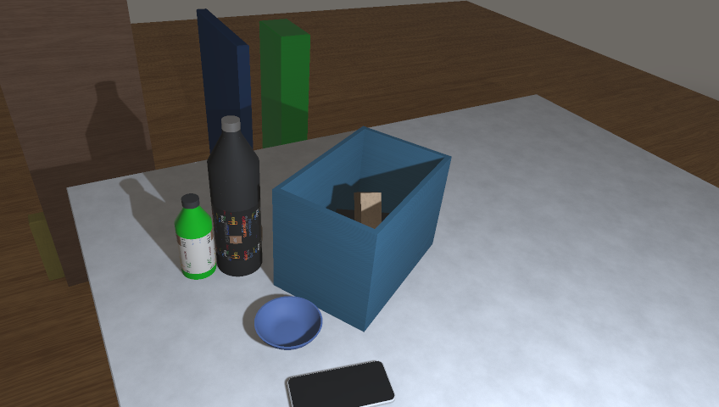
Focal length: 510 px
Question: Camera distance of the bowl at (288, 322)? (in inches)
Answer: I'd estimate 35.0 in.

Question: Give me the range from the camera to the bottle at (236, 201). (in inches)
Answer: Estimated at 34.5 in.

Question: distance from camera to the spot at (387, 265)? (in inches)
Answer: About 34.4 in.

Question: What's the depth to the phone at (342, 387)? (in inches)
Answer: About 31.0 in from the camera.

